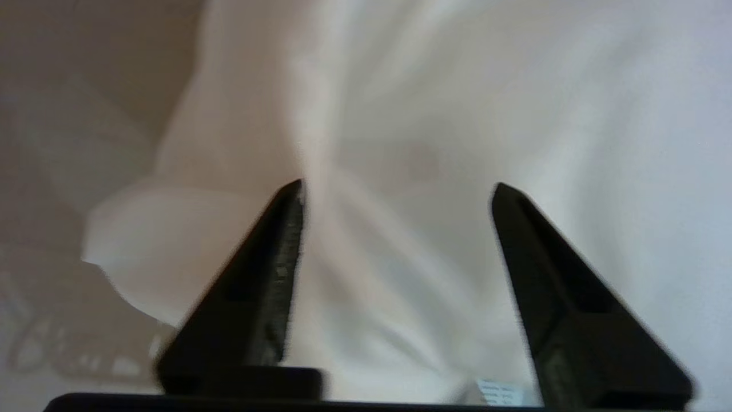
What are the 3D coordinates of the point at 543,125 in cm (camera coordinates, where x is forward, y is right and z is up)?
(15.1, 7.2, 3.5)

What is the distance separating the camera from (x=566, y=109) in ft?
0.497

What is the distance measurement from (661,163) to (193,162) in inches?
8.51

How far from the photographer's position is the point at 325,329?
16.1 centimetres

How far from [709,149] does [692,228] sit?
4.1 centimetres

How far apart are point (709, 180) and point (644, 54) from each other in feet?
0.248

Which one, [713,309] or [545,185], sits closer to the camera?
[545,185]

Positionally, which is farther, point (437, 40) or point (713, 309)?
point (713, 309)

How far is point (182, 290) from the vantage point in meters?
0.167

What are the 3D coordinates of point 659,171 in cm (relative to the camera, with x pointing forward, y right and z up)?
(18.0, 14.3, 1.9)

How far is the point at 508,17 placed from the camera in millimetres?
143

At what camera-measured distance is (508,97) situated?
0.484 feet

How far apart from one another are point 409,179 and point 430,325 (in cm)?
6.7

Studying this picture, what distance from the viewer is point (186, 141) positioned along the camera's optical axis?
0.510ft

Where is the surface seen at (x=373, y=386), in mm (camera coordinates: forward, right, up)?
(172, 3, -81)

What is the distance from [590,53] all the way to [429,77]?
72 millimetres

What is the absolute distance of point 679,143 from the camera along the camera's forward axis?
0.581 ft

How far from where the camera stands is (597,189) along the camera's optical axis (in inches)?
6.55

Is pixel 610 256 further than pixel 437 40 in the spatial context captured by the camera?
Yes

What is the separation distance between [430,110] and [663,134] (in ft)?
0.390

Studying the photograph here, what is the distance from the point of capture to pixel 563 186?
6.31 inches
